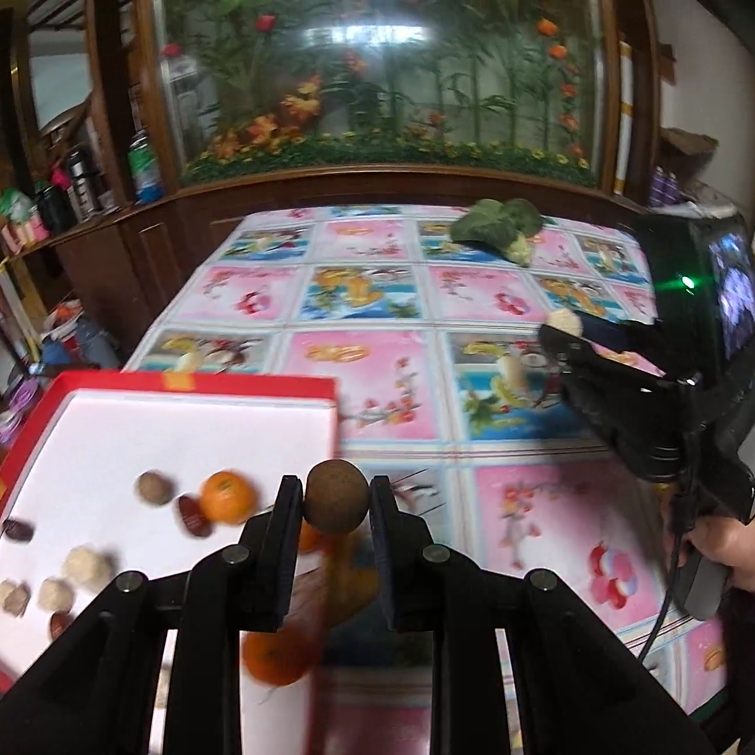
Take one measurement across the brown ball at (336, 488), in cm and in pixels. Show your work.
Actual size: about 2.5 cm
Edge pixels: (336, 459), (336, 535)
Apparent size = 535 - 459 = 76 px
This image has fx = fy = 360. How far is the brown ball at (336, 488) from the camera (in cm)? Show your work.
Distance = focal length * actual size / apparent size = 360 * 2.5 / 76 = 11.8 cm
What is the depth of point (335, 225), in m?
0.53
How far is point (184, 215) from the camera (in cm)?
121.9
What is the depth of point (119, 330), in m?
1.46
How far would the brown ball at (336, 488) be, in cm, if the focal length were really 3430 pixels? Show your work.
Distance = focal length * actual size / apparent size = 3430 * 2.5 / 76 = 112.8 cm
